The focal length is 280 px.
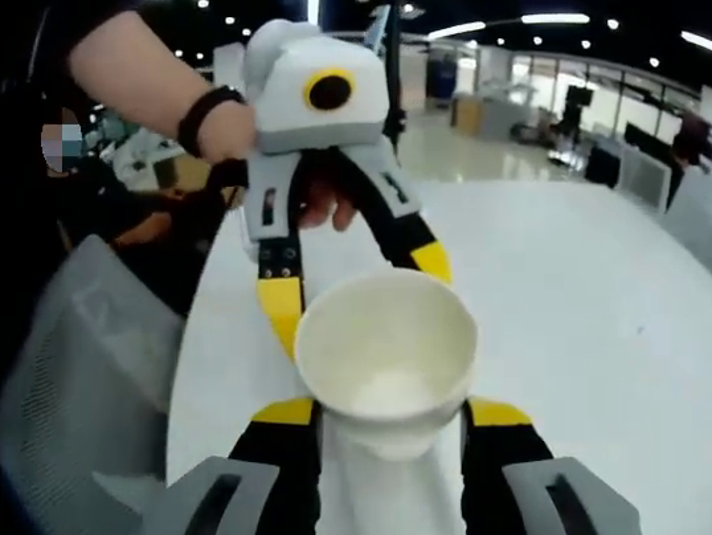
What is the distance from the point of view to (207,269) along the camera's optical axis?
0.402 m

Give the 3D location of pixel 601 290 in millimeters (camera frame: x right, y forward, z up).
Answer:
(372, 308, -33)

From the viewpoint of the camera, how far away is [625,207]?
57.6 cm

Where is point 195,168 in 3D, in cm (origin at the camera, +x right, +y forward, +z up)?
(-113.5, 164.3, 68.2)

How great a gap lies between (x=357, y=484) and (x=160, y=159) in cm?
217.4

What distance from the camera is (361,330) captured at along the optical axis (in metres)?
0.138

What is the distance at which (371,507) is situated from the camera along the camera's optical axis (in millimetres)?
154

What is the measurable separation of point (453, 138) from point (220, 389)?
520.5 centimetres

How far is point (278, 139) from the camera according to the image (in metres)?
0.150

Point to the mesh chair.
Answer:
(64, 391)

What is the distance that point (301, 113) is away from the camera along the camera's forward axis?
0.443 ft

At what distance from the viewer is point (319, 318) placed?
12.3 cm

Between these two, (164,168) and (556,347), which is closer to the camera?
(556,347)

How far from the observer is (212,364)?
267 mm

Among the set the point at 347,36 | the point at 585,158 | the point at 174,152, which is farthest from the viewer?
the point at 347,36

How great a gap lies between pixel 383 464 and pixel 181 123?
0.351 m

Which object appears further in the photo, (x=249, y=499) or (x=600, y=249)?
(x=600, y=249)

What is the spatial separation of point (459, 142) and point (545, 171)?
1560 mm
